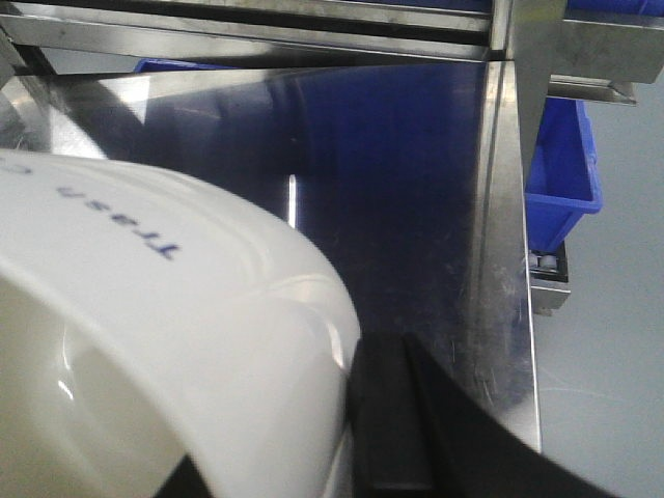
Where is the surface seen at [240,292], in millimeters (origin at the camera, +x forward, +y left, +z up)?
(87, 16, -10)

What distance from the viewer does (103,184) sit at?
0.100m

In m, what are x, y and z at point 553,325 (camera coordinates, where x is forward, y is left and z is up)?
(1.172, -0.507, -0.215)

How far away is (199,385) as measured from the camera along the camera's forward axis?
0.072 metres

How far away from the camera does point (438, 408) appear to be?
83 millimetres

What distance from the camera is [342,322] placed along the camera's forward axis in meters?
0.112

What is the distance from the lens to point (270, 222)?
0.118m

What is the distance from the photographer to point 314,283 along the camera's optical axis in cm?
10.9

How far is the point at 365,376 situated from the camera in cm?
9.9

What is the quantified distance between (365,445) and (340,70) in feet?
1.654

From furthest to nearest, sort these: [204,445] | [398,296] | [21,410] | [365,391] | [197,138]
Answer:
[197,138]
[398,296]
[21,410]
[365,391]
[204,445]

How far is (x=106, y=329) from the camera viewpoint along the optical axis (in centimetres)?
6.7

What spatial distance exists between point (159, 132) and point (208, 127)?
51mm

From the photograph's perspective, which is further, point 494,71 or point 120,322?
point 494,71

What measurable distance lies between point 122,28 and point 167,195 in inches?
22.39

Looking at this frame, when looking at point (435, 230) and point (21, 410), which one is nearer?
point (21, 410)

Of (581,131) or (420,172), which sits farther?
(581,131)

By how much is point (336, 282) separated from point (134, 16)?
0.589 meters

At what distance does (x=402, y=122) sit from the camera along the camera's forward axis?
1.622 feet

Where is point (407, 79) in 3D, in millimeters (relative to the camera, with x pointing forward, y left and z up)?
(527, -78, 156)

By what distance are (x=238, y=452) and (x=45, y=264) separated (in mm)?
38

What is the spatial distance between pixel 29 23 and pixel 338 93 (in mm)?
377

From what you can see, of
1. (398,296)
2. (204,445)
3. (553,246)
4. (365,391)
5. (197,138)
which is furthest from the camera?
(553,246)
